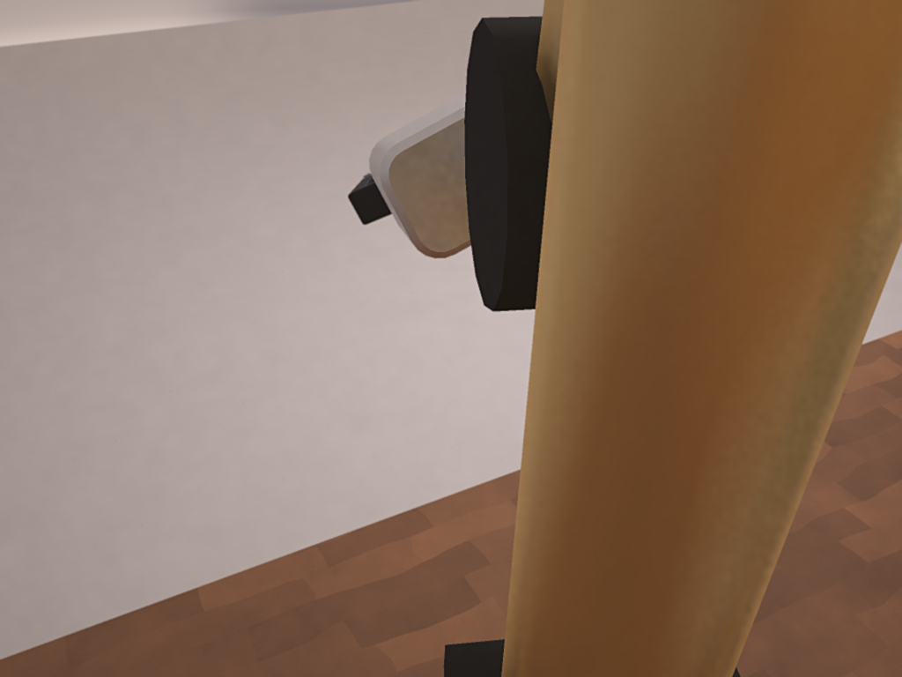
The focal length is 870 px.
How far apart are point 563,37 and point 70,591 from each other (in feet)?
4.532

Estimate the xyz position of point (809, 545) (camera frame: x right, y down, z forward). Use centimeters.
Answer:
(23.4, 13.5, 56.5)

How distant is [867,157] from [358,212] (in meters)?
0.332

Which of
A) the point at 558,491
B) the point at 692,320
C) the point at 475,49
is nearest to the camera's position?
the point at 692,320

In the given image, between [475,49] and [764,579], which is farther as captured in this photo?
[475,49]

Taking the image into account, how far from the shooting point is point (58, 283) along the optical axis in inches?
82.84

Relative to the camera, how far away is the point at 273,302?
203.3cm

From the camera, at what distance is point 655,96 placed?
0.433 feet

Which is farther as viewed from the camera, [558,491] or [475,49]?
[475,49]

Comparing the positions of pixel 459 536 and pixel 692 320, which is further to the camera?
pixel 459 536

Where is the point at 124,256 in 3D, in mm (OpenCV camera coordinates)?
(-838, -211, 2224)

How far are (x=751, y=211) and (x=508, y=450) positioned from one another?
58.29 inches

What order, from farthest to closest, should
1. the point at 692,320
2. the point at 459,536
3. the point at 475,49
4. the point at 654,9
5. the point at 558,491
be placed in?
the point at 459,536, the point at 475,49, the point at 558,491, the point at 692,320, the point at 654,9

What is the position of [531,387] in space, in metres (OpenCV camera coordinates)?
(0.019, 0.011, 0.201)

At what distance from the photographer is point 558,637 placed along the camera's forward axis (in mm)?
223

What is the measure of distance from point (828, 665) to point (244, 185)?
2363 mm

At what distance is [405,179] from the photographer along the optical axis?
0.370 m

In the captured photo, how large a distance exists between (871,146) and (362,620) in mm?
445

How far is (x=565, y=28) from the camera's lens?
0.150 m

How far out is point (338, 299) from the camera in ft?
6.722

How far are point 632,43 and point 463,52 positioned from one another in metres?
3.908

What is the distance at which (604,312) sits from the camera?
0.526 feet

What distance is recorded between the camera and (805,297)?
0.479ft
